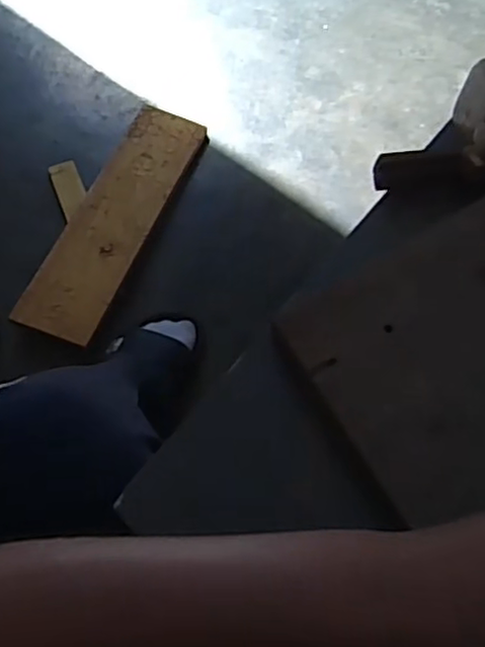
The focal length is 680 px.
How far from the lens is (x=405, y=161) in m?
0.413

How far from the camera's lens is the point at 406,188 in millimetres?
410

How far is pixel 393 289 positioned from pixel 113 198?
0.663 m

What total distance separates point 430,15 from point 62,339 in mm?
863

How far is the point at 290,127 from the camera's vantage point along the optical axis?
1.066m

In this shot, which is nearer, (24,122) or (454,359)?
(454,359)

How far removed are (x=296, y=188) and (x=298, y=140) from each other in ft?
0.309

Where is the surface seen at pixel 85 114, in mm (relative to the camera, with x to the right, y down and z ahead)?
(-263, -348, 1074)

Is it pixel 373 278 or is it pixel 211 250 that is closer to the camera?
pixel 373 278

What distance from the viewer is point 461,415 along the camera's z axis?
13.92 inches

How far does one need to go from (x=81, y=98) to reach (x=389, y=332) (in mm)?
883

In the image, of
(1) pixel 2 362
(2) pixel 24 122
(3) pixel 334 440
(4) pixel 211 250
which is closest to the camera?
(3) pixel 334 440

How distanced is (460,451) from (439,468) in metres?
0.013

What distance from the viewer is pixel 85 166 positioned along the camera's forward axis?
0.998m

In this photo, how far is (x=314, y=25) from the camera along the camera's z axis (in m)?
1.149

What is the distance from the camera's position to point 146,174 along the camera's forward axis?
3.223 feet

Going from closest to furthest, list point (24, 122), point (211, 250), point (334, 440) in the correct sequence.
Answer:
1. point (334, 440)
2. point (211, 250)
3. point (24, 122)

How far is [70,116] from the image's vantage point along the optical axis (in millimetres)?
1077

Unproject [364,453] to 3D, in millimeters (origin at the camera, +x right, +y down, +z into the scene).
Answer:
(58, 61, 350)

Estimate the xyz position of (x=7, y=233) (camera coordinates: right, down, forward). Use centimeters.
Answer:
(-35.0, -13.5, 97.3)

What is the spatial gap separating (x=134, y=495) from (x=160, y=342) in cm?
52.2

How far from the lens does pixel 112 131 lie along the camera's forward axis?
105.3 centimetres
